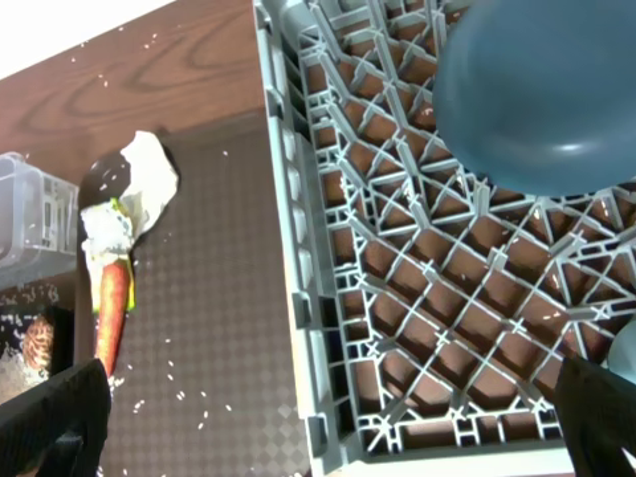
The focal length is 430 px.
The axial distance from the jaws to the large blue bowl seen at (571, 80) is 24.9 cm.
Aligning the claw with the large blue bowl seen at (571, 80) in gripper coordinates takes 16.4 cm right and 4.6 cm up.
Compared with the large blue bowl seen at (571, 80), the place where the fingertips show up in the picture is lower.
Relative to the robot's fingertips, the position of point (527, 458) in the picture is lower.
